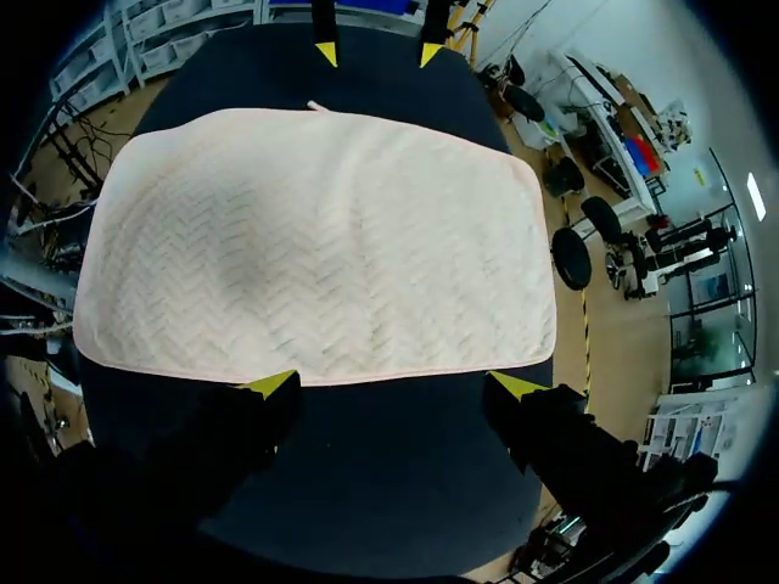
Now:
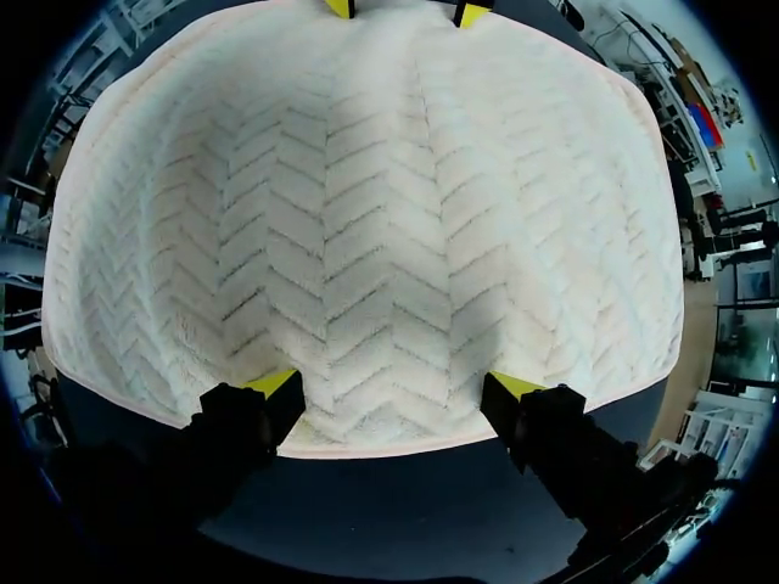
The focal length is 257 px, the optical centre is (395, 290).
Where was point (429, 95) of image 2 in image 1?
[366, 213]
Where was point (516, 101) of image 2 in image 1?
[414, 208]
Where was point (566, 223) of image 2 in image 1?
[433, 276]
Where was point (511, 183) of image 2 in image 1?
[402, 259]
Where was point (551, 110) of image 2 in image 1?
[438, 208]
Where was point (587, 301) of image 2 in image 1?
[446, 313]
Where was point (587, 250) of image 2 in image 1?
[446, 288]
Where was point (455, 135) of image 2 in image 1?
[377, 237]
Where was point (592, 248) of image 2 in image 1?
[450, 287]
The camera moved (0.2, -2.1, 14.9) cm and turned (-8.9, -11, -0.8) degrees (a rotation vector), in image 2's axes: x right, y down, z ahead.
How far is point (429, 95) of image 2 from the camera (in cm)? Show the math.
Match in image 1: (366, 213)
Lens distortion: too large to triangulate
Depth by eye ≈ 11.0 cm
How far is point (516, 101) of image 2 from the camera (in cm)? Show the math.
Match in image 1: (414, 208)
Lens distortion: too large to triangulate
Depth by eye ≈ 11.5 cm
